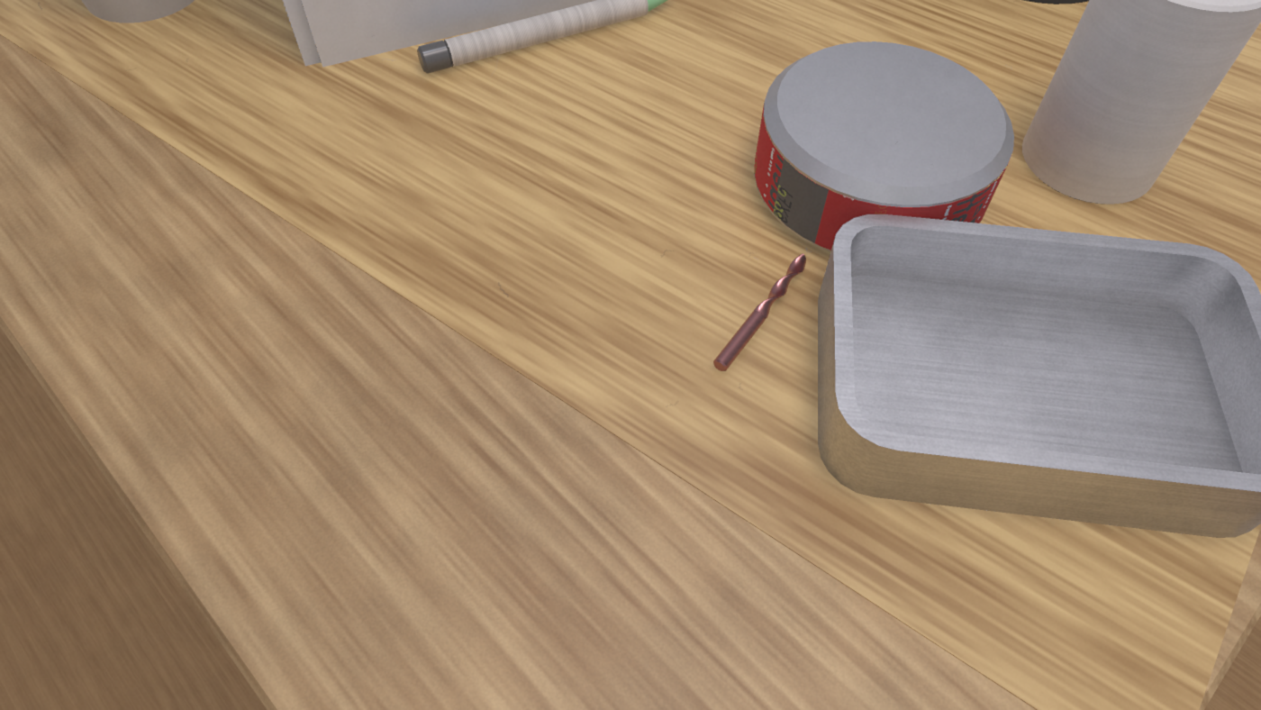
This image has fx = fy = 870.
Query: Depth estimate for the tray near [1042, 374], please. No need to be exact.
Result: around 11 inches
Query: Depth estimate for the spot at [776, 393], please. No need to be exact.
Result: around 11 inches
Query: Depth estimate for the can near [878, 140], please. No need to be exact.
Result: around 11 inches
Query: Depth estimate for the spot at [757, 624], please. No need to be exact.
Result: around 9 inches
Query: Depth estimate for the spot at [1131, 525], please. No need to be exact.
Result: around 10 inches
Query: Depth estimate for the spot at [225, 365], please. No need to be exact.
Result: around 11 inches
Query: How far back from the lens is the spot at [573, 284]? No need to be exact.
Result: around 12 inches
